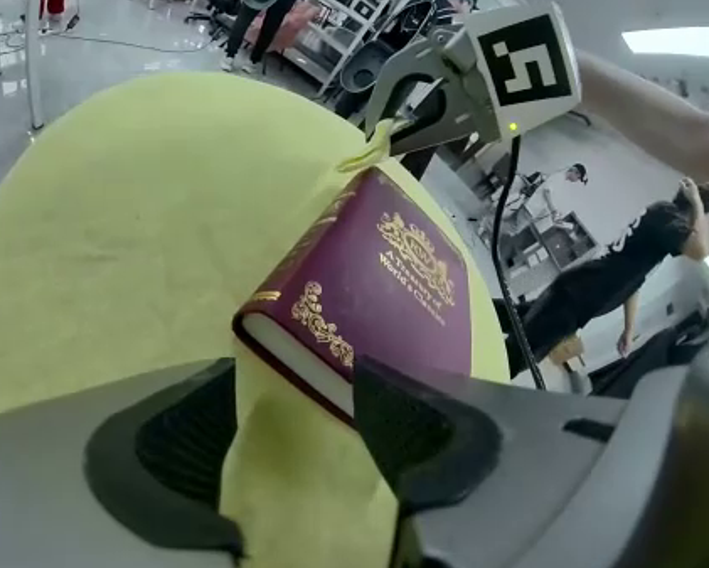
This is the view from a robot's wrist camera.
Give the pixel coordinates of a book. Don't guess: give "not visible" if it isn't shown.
(388, 278)
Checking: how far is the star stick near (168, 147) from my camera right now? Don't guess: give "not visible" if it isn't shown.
not visible
